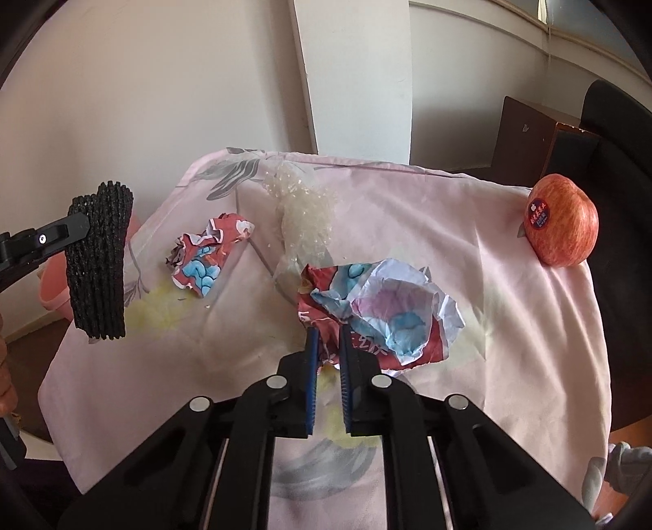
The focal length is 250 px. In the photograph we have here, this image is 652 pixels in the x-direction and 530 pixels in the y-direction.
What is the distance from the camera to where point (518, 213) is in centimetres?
19.4

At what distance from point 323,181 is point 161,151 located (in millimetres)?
602

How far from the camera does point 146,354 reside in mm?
154

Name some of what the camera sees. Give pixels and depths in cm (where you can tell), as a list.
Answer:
- apple (561, 220)
- smaller crumpled wrapper (206, 257): 18.8 cm
- large crumpled wrapper (379, 314): 13.3 cm

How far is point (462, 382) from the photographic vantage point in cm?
12.5

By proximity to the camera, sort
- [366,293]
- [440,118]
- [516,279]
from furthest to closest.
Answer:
[440,118] → [516,279] → [366,293]

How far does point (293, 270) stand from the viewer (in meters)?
0.186

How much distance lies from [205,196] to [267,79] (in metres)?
0.449

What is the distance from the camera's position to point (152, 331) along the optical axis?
0.168 meters

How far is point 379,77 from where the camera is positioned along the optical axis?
46.6cm

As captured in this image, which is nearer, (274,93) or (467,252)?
(467,252)

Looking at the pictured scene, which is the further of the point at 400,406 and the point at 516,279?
the point at 516,279

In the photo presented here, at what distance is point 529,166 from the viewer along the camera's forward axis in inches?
18.01

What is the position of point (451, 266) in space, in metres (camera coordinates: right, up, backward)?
(0.096, 0.002, -0.177)

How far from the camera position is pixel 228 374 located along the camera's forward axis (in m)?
0.144

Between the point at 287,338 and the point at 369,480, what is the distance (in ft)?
0.339

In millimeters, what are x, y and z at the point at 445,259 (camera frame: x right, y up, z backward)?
(92, 7, -182)

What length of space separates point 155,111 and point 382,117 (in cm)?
61.2
